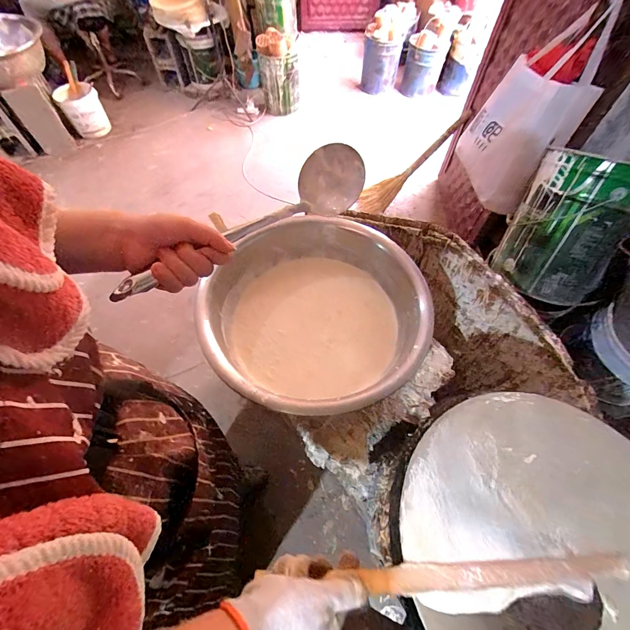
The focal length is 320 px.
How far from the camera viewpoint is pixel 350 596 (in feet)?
1.12

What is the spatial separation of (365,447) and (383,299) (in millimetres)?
372

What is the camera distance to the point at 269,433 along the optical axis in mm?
1317

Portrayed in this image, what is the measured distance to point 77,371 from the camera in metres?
0.25

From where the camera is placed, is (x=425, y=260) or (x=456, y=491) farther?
(x=425, y=260)

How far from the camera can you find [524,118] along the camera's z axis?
947mm

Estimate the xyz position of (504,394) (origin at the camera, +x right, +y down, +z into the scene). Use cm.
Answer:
(29.5, 12.4, 50.1)

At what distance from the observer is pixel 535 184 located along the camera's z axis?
0.90m

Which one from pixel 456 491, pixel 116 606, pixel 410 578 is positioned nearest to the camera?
pixel 116 606

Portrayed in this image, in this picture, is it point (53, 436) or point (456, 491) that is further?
point (456, 491)

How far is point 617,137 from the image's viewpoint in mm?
1038

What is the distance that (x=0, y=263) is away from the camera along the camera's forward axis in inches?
6.70

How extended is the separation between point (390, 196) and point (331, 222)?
3.983 ft

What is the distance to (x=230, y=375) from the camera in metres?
0.61

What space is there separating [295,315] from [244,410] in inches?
27.85

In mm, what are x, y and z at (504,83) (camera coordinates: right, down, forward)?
(585, -714, 988)

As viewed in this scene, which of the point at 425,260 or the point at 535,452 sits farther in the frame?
the point at 425,260

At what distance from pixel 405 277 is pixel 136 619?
0.71m

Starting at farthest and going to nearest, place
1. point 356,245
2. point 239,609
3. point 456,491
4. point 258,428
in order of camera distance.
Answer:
point 258,428 → point 356,245 → point 456,491 → point 239,609

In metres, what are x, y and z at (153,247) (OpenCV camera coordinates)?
(-0.167, -0.070, 0.332)

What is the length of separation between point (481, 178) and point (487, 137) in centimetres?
12.2

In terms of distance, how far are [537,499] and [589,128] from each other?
1.29 m

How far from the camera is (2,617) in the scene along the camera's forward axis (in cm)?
13.5
